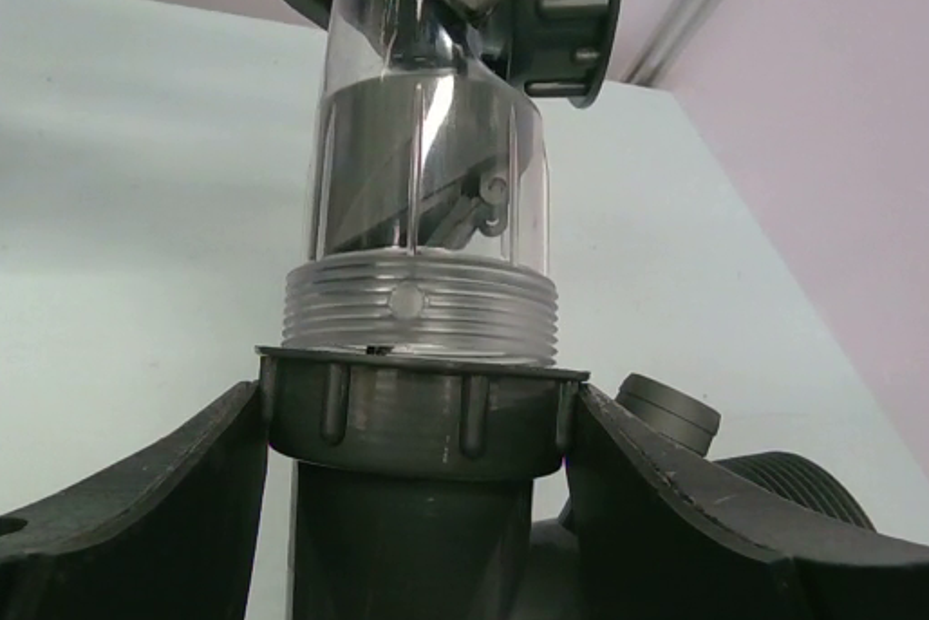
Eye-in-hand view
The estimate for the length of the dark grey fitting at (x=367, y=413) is 2 inches.
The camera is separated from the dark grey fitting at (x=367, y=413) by 5 inches.
